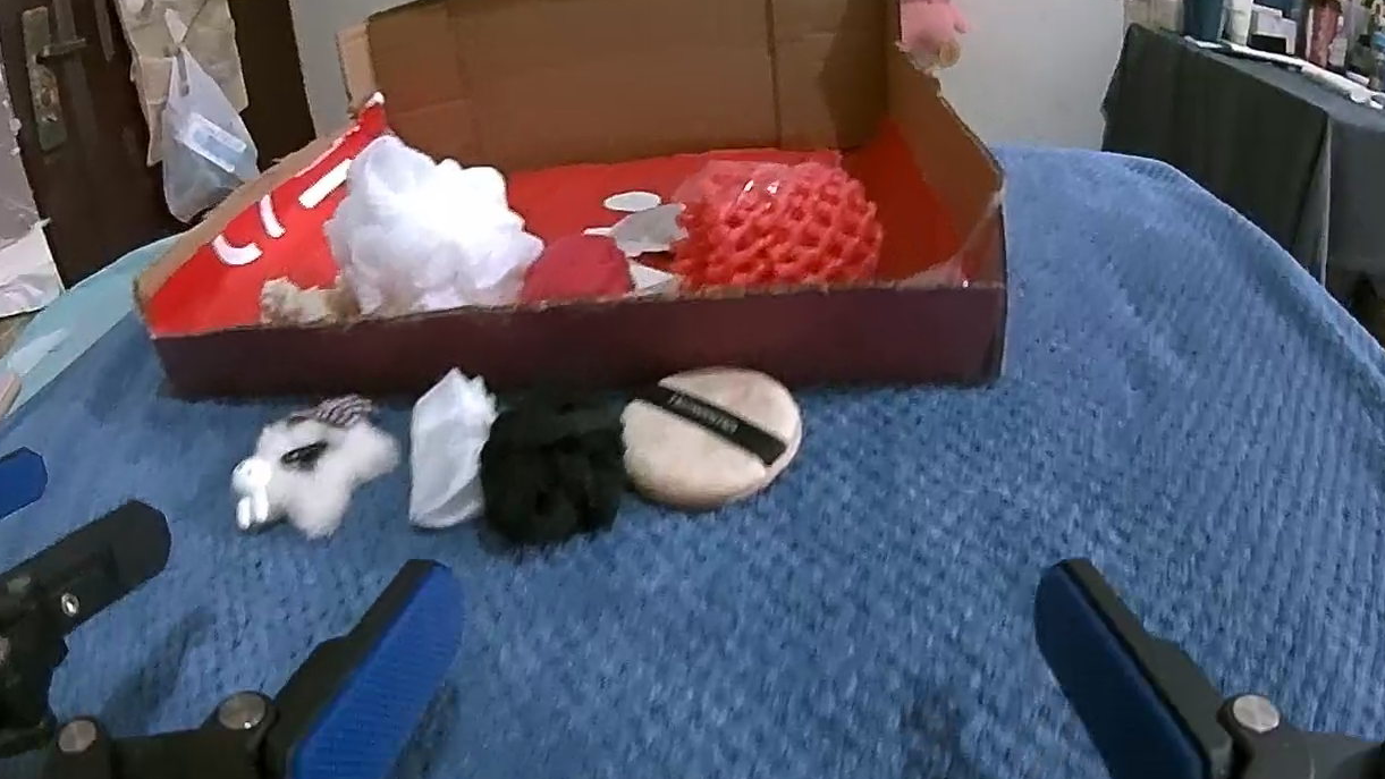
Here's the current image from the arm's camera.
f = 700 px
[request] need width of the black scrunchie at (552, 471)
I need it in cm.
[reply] Around 4 centimeters
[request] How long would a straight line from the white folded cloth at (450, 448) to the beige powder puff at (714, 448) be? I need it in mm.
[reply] Around 79 millimeters
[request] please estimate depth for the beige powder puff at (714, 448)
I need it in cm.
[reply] Around 19 centimeters
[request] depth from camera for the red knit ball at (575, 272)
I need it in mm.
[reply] Around 246 millimeters
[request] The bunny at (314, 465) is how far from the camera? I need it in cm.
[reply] Around 20 centimeters
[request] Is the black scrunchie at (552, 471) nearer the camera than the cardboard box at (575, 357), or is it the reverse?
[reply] The black scrunchie
